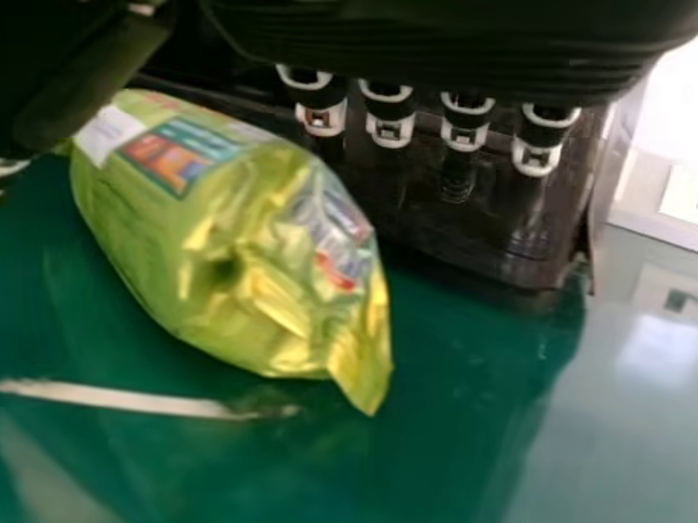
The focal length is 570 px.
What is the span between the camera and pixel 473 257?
219 millimetres

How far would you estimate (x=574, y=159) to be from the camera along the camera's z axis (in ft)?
0.648

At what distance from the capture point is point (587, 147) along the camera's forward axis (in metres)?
0.196

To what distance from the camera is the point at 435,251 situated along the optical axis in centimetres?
22.4
